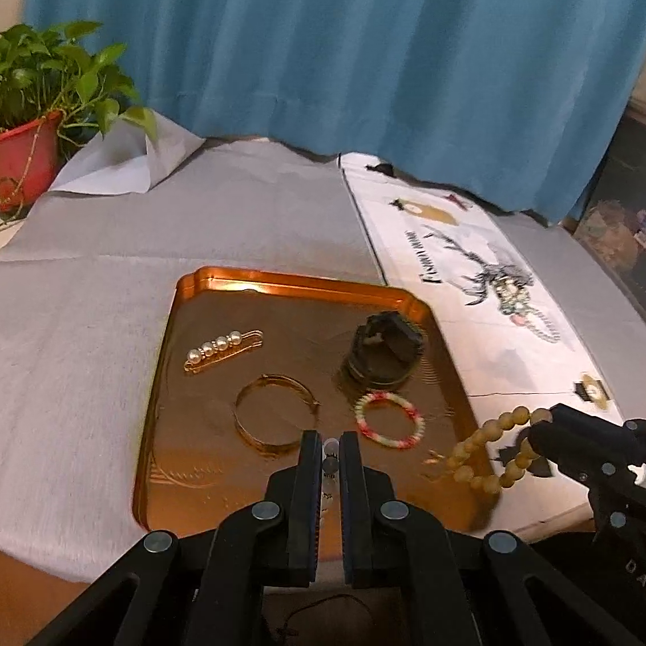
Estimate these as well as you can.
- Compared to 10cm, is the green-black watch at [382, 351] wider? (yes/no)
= No
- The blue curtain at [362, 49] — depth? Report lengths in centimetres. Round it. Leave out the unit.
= 44
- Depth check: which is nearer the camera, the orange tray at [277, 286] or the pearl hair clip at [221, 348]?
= pearl hair clip
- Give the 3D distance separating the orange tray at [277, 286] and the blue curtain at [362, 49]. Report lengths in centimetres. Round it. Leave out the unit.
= 48
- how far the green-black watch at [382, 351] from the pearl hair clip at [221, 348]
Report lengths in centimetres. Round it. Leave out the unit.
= 14
